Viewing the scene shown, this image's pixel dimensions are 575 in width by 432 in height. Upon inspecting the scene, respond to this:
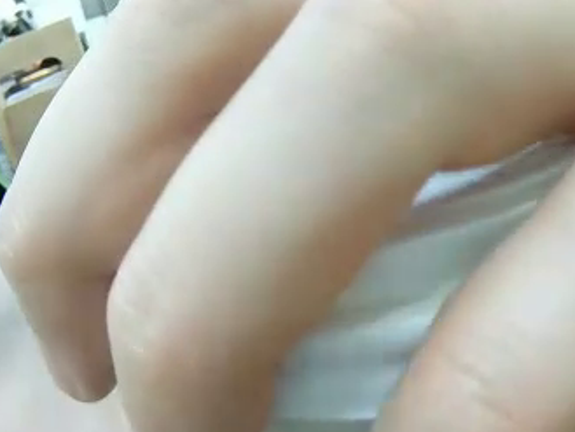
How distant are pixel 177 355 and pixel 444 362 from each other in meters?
0.029

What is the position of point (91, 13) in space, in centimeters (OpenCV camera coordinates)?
(-197.2, -195.2, 586.3)

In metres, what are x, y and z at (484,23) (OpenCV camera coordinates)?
(0.021, -0.021, 0.064)

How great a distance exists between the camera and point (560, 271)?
6.0 centimetres

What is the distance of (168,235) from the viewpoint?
0.229 ft

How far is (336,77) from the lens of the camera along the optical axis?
0.064 m

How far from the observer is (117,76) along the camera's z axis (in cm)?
8.0

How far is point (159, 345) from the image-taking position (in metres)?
0.069

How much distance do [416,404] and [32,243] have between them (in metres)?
0.055

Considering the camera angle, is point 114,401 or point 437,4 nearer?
point 437,4

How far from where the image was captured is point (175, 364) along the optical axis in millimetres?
69

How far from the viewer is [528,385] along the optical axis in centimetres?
5.9

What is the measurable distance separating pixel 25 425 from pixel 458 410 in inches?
15.50

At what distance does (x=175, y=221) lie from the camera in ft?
0.228

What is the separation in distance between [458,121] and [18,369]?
464 millimetres

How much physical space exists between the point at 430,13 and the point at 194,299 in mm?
39

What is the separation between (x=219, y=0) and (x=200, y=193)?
0.085 feet

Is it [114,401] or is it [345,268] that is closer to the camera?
[345,268]

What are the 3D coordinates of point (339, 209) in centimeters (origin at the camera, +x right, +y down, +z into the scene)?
(0.5, -0.1, 6.5)

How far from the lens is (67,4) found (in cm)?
576.9

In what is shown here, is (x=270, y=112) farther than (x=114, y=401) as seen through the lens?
No
